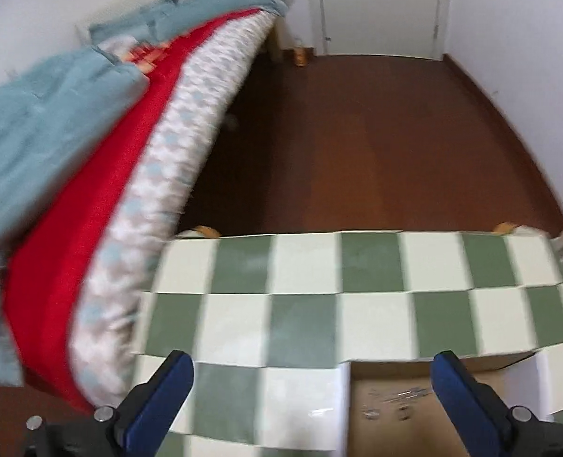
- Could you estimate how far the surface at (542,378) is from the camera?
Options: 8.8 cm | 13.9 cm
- 13.9 cm
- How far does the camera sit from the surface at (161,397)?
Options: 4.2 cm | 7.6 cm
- 7.6 cm
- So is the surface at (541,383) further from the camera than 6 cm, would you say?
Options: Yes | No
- Yes
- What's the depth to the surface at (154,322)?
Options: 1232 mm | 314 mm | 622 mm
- 314 mm
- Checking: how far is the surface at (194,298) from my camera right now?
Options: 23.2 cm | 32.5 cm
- 32.5 cm
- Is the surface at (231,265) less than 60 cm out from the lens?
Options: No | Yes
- Yes
